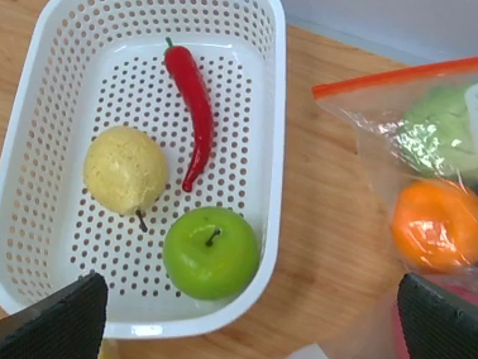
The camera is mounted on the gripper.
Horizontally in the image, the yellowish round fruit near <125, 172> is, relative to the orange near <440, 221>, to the left.
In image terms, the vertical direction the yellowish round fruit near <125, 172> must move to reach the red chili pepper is up.
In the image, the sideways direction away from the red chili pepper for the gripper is right.
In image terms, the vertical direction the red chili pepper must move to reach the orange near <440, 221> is down.
